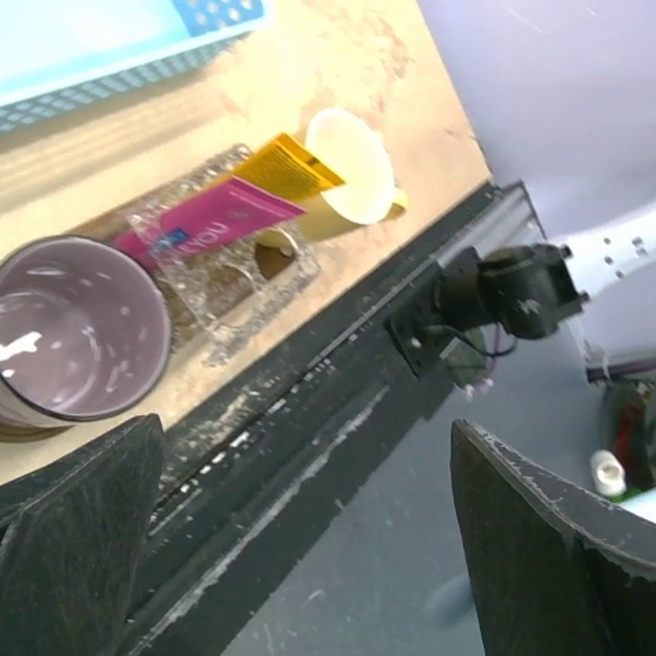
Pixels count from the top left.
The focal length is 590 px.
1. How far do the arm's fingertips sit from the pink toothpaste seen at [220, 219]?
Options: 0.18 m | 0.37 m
0.18 m
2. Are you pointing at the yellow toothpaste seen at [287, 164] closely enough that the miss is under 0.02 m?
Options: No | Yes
No
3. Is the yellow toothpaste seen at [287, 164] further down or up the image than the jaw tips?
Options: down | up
up
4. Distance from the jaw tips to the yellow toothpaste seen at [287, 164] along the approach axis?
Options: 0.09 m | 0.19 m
0.19 m
